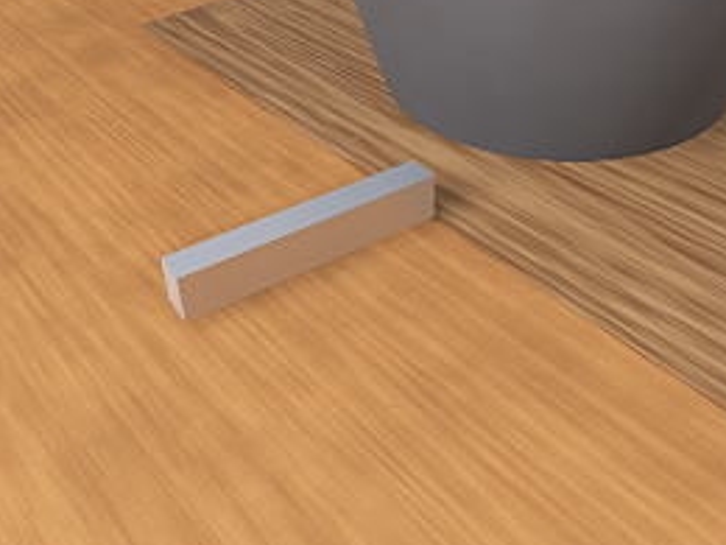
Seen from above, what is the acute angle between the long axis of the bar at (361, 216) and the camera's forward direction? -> Roughly 59 degrees
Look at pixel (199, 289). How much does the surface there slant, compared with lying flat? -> Roughly 89 degrees
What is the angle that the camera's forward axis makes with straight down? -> Roughly 51 degrees
